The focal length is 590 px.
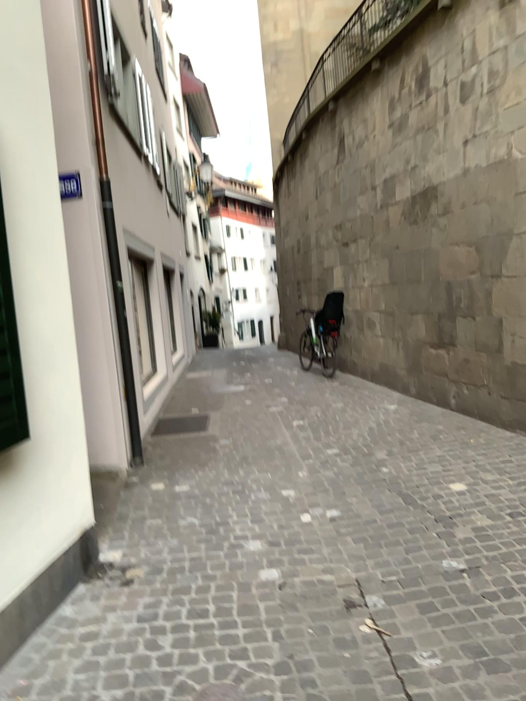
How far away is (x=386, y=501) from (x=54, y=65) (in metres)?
3.33

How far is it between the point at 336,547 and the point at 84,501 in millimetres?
1445

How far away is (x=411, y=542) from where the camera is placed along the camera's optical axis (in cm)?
334

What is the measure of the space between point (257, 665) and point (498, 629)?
1020 millimetres

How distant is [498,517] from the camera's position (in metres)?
3.52

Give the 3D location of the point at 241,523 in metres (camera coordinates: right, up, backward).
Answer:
(-0.15, -1.12, -3.77)

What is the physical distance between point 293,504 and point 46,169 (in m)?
2.60

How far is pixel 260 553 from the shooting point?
3.33 meters

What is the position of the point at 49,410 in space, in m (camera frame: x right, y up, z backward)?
(-1.08, -0.31, -2.96)

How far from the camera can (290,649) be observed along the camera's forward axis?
245 centimetres

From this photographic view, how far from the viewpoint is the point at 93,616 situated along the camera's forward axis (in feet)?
9.03

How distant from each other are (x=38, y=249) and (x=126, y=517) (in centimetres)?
194

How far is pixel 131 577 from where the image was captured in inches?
123

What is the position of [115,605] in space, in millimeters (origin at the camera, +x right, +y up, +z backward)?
(-720, -1242, -2844)

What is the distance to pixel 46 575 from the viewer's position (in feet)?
9.25

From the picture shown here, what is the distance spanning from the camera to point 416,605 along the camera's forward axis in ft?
8.89

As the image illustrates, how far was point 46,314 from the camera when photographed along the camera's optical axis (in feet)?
9.73
